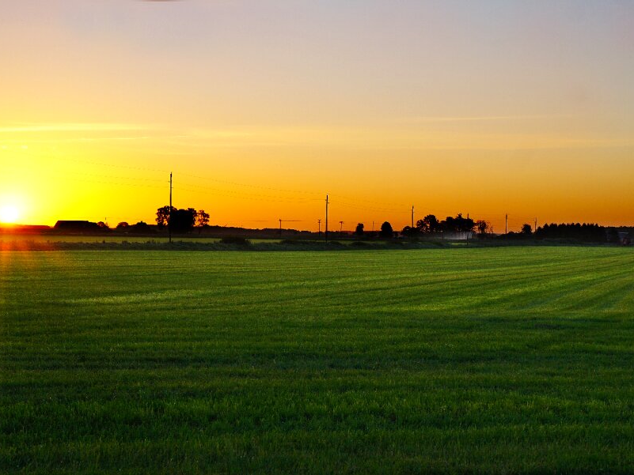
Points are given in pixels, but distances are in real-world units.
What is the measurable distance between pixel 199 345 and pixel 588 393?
24.6 feet

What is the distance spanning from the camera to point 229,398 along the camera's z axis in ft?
31.6

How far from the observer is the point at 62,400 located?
9.47 metres

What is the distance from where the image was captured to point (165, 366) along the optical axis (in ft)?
40.0

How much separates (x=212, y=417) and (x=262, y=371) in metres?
3.01

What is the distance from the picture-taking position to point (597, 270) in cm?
4990

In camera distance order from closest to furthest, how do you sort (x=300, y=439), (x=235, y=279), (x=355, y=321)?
(x=300, y=439), (x=355, y=321), (x=235, y=279)

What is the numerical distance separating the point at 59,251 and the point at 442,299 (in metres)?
51.2

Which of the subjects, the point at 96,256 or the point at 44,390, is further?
the point at 96,256

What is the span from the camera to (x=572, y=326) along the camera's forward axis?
60.9 ft

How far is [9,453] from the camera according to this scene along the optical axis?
7.21 metres

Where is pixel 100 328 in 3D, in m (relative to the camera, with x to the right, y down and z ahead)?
(-5.22, 2.20, 17.11)

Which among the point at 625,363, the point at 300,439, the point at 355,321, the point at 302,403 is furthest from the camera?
the point at 355,321

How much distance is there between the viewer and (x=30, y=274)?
3641cm

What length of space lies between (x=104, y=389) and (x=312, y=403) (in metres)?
3.10

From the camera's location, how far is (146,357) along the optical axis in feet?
42.7

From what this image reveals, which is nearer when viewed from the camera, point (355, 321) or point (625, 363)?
point (625, 363)

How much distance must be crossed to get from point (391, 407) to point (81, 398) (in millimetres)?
4184

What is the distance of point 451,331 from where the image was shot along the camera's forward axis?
1713cm

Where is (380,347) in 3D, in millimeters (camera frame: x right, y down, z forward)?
(1293, 2249, 14552)

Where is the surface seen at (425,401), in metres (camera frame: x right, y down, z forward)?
(1.45, 2.20, 9.54)

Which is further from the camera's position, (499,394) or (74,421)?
(499,394)

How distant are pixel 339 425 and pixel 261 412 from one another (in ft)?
3.62
